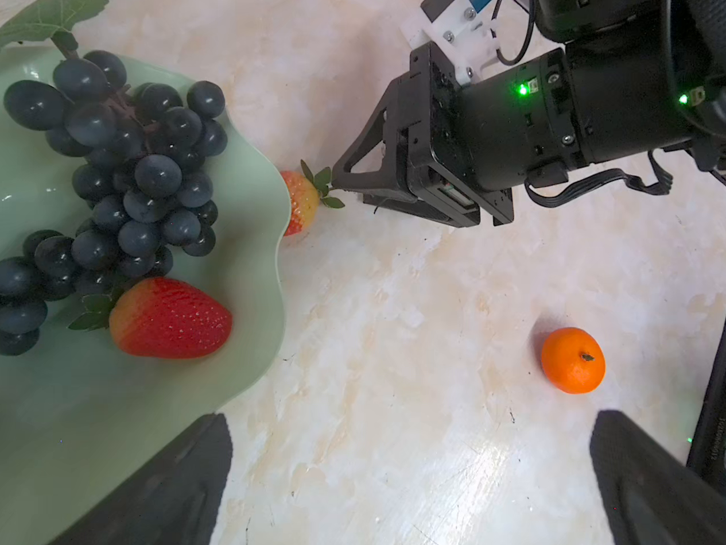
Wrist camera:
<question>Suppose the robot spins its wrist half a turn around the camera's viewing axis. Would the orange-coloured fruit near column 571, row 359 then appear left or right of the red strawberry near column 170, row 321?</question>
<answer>left</answer>
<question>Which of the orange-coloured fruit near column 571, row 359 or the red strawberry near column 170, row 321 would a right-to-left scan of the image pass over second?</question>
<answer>the red strawberry</answer>
